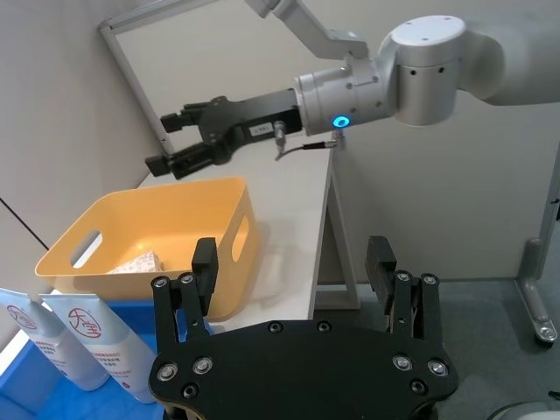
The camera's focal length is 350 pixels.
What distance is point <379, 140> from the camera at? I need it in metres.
Close to 0.886 metres.

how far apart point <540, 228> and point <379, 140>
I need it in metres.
About 0.575 metres.

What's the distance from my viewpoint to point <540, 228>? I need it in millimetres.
1003 millimetres.

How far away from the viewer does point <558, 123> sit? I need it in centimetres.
That's 79.8 centimetres.

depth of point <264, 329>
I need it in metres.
Point <264, 329> sits about 0.124 metres away.

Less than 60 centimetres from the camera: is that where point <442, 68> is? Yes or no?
yes

